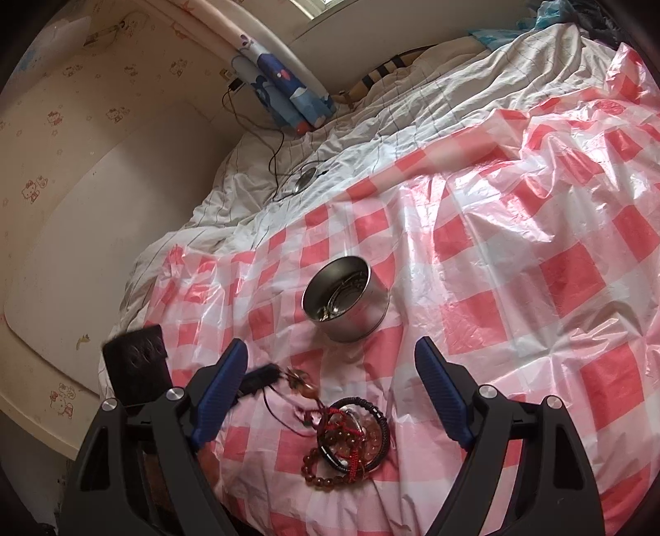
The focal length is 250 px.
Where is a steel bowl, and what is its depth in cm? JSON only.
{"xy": [328, 295], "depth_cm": 34.0}
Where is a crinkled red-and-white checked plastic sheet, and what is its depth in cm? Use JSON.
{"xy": [512, 239], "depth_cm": 20.6}
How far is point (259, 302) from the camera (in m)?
0.44
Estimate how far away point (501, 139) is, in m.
0.28
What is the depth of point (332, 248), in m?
0.43
